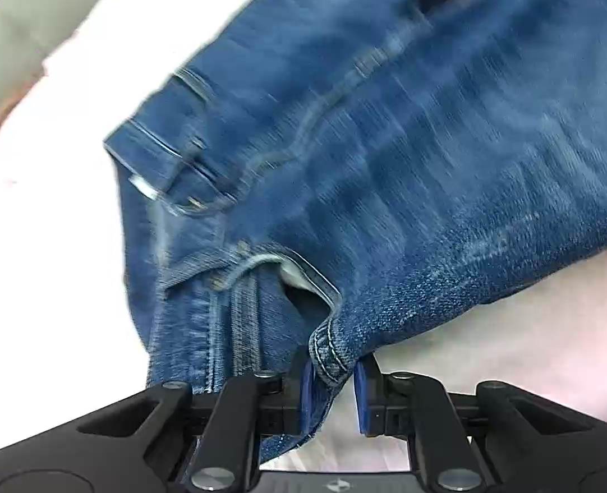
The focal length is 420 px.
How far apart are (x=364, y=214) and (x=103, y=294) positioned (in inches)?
9.04

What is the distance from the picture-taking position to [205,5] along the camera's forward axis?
0.422 m

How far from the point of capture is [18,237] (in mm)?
491

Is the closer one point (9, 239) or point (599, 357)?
point (599, 357)

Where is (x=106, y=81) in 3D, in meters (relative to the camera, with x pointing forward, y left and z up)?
(0.493, 0.271, 0.225)

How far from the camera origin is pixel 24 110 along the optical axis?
649 millimetres

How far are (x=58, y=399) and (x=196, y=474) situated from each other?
33.3cm

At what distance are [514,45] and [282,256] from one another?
0.614 ft

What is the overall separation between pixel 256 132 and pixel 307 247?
0.106 meters

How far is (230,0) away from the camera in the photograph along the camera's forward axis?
0.394 m

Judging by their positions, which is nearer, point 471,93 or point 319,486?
point 319,486

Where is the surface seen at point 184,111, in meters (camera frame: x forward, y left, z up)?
(0.346, 0.106, 0.119)

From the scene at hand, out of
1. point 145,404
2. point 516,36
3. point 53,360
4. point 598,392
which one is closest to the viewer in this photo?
point 145,404

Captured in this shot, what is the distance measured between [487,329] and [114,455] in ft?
0.524

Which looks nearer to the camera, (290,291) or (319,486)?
(319,486)

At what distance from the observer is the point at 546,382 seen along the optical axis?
0.492 ft

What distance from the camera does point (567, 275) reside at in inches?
6.44

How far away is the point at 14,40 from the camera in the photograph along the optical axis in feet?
2.574

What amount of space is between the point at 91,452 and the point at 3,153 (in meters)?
0.822

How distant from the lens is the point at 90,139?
0.446m

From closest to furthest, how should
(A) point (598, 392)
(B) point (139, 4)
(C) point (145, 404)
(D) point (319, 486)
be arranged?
(D) point (319, 486), (C) point (145, 404), (A) point (598, 392), (B) point (139, 4)

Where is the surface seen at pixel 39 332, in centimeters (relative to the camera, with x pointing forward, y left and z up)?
(36.5, 27.6, -8.6)

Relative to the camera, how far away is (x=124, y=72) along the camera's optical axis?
0.468 meters
